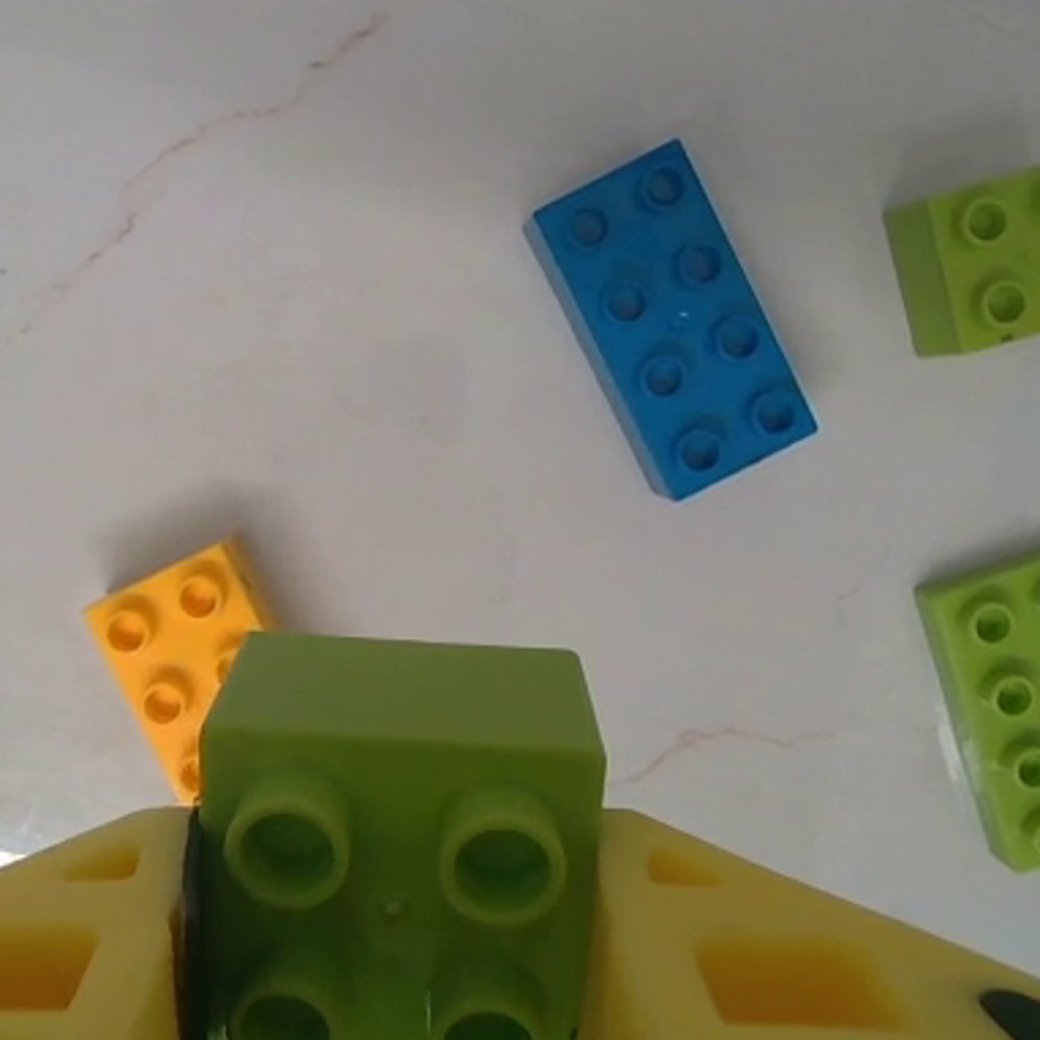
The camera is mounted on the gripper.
Q: If a robot asked for the item further left, in the camera's view, chose wrongly, which did it take, the blue brick at x=673, y=314 or the square green brick at x=396, y=799?
A: the blue brick
Q: To push the square green brick at x=396, y=799 toward the blue brick at x=673, y=314, which side of the square green brick at x=396, y=799 does my hand go on, left or right, from the camera's view?
A: left
